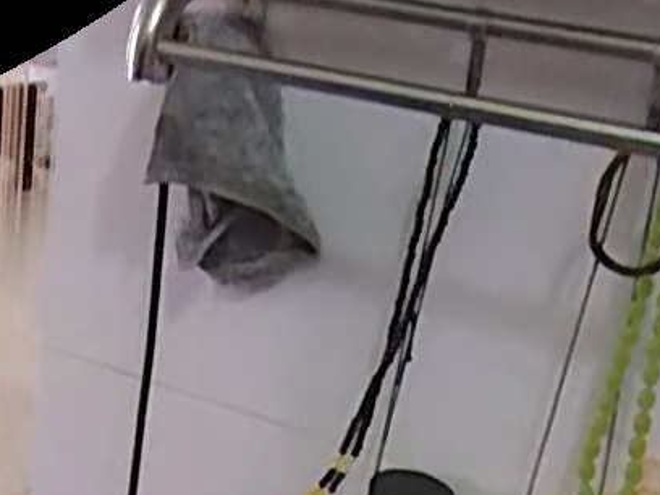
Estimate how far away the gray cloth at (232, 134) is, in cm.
73.0
